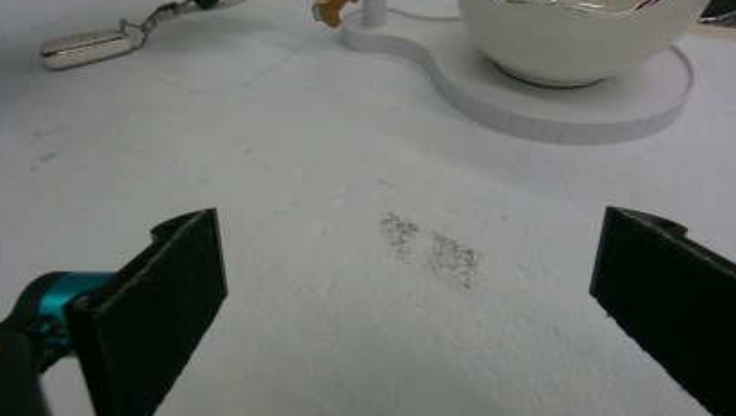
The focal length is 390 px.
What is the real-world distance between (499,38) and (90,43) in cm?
32.4

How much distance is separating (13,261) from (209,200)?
0.307 ft

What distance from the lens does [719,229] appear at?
0.176 meters

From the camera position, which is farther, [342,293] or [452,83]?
[452,83]

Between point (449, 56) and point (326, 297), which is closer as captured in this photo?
point (326, 297)

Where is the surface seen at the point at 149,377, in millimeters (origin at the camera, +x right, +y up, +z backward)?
(-37, -29, -65)

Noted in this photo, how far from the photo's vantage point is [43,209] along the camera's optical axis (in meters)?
0.207

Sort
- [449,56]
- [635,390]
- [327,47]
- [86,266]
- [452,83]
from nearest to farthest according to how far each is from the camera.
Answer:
[635,390], [86,266], [452,83], [449,56], [327,47]

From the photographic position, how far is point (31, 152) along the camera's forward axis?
24.3 centimetres

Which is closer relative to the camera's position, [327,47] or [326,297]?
[326,297]

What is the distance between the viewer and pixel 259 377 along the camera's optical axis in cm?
14.1

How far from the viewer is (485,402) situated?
132 mm

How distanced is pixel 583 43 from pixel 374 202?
5.26 inches

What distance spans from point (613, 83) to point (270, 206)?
22.2cm

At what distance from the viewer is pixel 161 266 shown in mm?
69

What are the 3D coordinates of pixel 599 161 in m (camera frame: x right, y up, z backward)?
(0.126, 0.025, -0.211)

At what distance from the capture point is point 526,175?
0.676 feet

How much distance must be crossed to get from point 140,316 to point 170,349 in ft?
0.039

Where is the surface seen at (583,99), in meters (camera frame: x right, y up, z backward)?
(0.129, 0.065, -0.231)

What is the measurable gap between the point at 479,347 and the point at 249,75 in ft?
0.830

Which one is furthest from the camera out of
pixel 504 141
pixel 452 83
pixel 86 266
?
pixel 452 83

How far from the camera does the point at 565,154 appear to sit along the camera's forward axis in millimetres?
216

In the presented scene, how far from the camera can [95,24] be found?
389 millimetres
